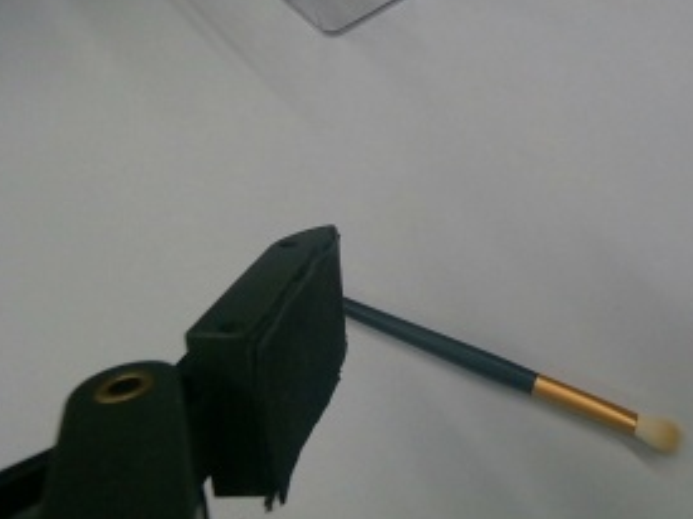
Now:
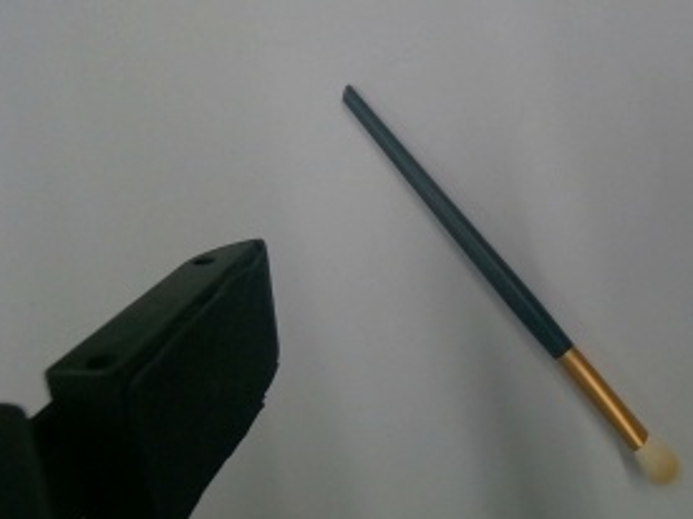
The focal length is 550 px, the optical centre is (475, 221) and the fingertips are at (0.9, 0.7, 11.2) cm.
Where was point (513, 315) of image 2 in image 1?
[479, 378]
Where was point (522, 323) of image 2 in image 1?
[494, 380]
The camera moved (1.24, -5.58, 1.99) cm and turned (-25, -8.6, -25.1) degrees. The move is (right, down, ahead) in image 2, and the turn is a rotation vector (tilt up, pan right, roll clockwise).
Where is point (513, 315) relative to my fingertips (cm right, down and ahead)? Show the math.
Match in image 1: (479, 378)
Lens distortion: small
Without the rotation = (479, 378) rotated by (25, 8.6, 25.1) degrees = (546, 146)
Disparity in y = 146 − 315 = -169 px
Pixels from centre = 146 − 221 = -75 px
Depth = (focal length × move down − pixels from centre × move ahead) / disparity = (550 × (-5.58) − (-75) × 1.99) / (-169) = (-3069 − (-149.25)) / (-169) = -2919.75 / (-169) = 17.3 cm
Right of the camera = (x − centre x) × depth / focal length = (513 − 475) × 17.3 / 550 = 1.2 cm
Down from the camera = (y − centre y) × depth / focal length = (315 − 221) × 17.3 / 550 = 3.0 cm
From the fingertips = (right, down, depth) − fingertips = (1.2, 3.0, 17.3) − (0.9, 0.7, 11.2) = (0.3, 2.3, 6.1) cm
Between the fingers? no
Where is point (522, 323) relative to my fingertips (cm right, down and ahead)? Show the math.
Match in image 1: (494, 380)
Lens distortion: small
Without the rotation = (494, 380) rotated by (25, 8.6, 25.1) degrees = (558, 154)
Disparity in y = 154 − 323 = -169 px
Pixels from centre = 154 − 221 = -67 px
Depth = (focal length × move down − pixels from centre × move ahead) / disparity = (550 × (-5.58) − (-67) × 1.99) / (-169) = (-3069 − (-133.33)) / (-169) = -2935.67 / (-169) = 17.4 cm
Right of the camera = (x − centre x) × depth / focal length = (522 − 475) × 17.4 / 550 = 1.5 cm
Down from the camera = (y − centre y) × depth / focal length = (323 − 221) × 17.4 / 550 = 3.2 cm
From the fingertips = (right, down, depth) − fingertips = (1.5, 3.2, 17.4) − (0.9, 0.7, 11.2) = (0.6, 2.5, 6.2) cm
Between the fingers? no
